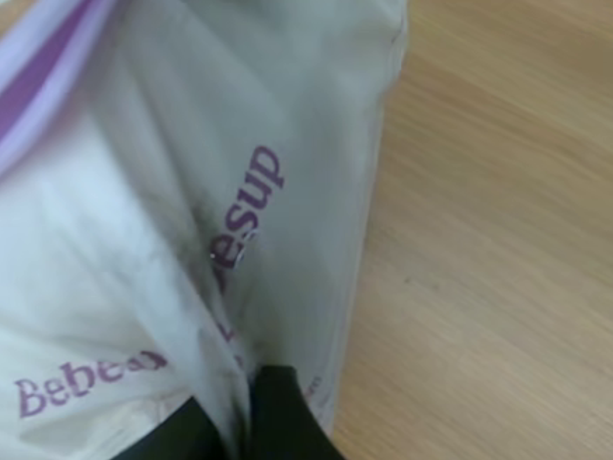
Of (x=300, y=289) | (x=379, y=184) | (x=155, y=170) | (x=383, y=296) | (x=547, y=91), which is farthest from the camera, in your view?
(x=547, y=91)

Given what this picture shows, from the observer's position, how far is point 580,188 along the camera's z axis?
24.6 cm

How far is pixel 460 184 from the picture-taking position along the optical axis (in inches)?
9.61

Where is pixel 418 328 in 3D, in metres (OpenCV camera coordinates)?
(0.044, 0.039, 0.210)

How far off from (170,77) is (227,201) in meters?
0.03

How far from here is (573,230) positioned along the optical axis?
23.5cm

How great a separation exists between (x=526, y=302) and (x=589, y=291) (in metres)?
0.03

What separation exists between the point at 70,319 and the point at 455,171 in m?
0.18

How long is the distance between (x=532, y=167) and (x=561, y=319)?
0.07 meters

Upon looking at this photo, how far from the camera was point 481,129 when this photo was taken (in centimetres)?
26.0

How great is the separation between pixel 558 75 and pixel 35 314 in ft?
0.88

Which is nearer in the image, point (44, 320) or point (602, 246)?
point (44, 320)

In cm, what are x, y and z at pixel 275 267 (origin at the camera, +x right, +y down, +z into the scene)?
(-0.8, 0.9, 13.8)

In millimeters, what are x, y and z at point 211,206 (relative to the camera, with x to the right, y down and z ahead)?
(-21, -5, 124)

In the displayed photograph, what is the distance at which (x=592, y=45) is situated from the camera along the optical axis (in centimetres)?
29.2

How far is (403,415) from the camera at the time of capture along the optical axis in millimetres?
194

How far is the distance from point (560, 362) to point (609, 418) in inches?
1.01

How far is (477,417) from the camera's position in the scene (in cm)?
19.4

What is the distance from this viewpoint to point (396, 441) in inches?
7.46

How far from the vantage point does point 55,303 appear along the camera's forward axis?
12.4 cm

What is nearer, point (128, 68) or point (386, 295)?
point (128, 68)

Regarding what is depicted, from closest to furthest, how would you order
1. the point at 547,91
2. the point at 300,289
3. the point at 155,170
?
the point at 155,170, the point at 300,289, the point at 547,91

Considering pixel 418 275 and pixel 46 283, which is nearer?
pixel 46 283
